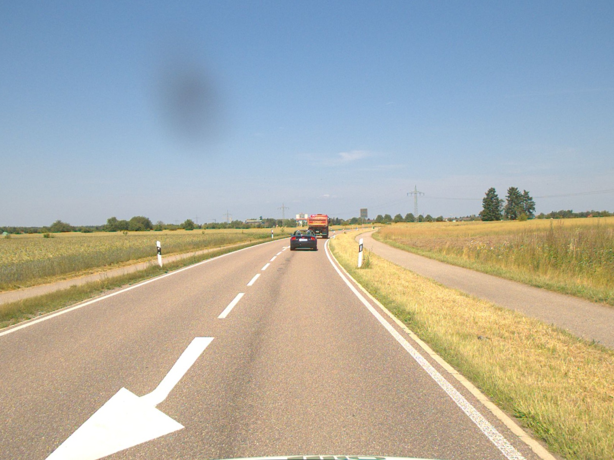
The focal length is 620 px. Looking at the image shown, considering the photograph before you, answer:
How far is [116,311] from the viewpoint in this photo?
11.1 m

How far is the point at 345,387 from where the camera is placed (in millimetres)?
5855

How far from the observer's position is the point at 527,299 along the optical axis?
1577 centimetres

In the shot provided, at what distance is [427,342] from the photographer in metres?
8.48

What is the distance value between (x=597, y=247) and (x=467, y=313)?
13221 mm

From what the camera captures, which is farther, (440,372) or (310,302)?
(310,302)

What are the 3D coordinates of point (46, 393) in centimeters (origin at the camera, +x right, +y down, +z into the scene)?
(-239, 143, 566)

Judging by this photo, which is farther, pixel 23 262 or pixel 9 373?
pixel 23 262

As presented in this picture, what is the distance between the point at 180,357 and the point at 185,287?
853 cm

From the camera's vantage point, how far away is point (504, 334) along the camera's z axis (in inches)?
355

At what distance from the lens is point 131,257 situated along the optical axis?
4101 cm

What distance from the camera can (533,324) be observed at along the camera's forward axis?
33.8ft

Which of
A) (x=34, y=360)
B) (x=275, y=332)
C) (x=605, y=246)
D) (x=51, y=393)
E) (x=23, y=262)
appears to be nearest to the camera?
(x=51, y=393)

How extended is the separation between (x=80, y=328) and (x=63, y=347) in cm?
140

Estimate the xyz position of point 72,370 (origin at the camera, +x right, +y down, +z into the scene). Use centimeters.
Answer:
(-248, 141, 655)

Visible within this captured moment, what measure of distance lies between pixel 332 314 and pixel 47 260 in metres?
21.0

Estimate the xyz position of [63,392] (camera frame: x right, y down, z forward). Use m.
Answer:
(-2.24, 1.43, 5.70)

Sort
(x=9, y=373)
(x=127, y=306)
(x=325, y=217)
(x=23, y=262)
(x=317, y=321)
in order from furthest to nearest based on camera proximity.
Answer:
(x=325, y=217) > (x=23, y=262) > (x=127, y=306) > (x=317, y=321) > (x=9, y=373)

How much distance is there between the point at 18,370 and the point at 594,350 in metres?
7.18

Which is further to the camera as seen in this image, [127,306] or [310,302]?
[310,302]

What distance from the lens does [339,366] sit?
22.4 ft

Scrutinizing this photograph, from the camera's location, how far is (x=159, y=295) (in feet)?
45.2

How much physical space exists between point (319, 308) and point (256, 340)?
342 centimetres
